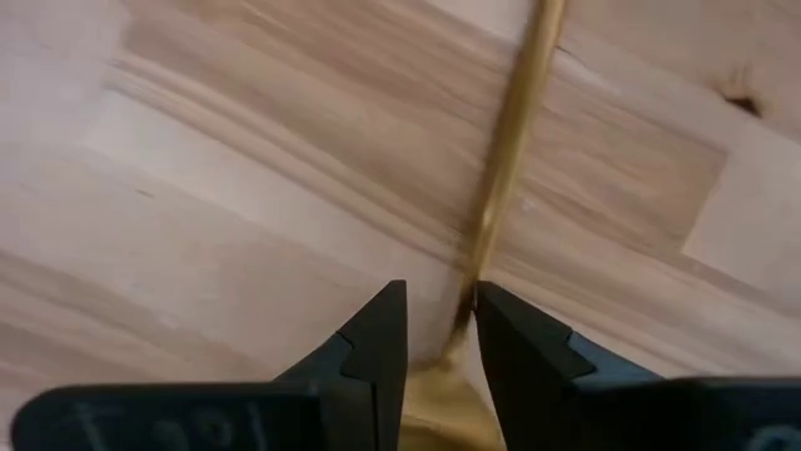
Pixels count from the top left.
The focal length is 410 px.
To touch the gold spoon, the robot must shift its gripper 0 cm to the right, 4 cm down and 1 cm back.
